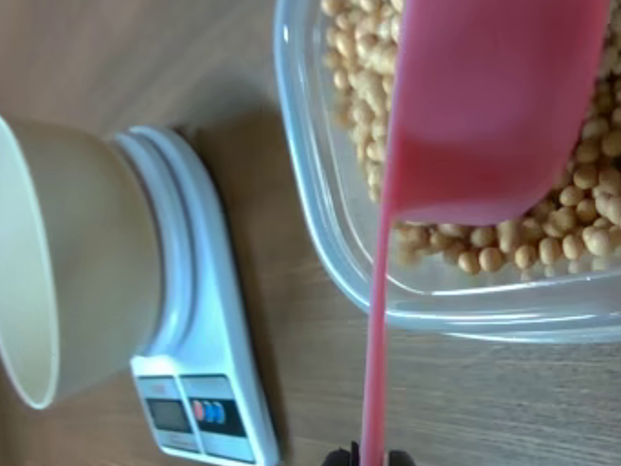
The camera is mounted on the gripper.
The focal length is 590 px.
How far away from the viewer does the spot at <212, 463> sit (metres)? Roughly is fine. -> 0.41 metres
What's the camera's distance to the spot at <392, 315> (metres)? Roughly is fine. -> 0.15 metres
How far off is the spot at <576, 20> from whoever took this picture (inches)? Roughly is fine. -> 4 inches
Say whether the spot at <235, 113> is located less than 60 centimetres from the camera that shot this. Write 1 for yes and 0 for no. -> 1
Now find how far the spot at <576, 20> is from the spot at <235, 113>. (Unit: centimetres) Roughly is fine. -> 25 centimetres
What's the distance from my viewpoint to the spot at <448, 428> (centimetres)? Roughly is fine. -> 23 centimetres
